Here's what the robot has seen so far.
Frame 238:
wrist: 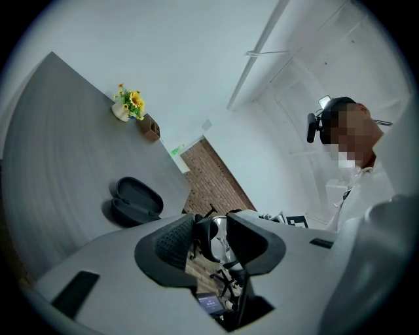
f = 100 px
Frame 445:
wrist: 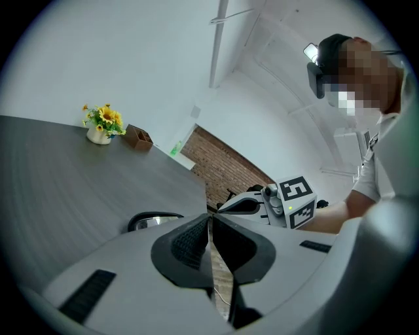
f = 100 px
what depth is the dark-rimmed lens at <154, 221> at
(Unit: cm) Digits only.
19
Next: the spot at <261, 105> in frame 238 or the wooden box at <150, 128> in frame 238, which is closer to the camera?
wooden box at <150, 128> in frame 238
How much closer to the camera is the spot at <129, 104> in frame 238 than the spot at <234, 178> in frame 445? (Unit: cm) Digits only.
185
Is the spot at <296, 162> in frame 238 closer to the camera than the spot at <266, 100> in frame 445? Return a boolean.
False
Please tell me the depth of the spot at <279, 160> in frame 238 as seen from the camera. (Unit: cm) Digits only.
218
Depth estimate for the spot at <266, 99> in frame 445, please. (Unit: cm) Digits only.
184
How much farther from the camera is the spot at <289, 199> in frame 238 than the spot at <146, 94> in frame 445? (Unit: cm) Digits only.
165
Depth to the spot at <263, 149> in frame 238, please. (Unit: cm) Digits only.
214
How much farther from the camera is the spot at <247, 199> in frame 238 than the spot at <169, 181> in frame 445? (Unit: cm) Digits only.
178
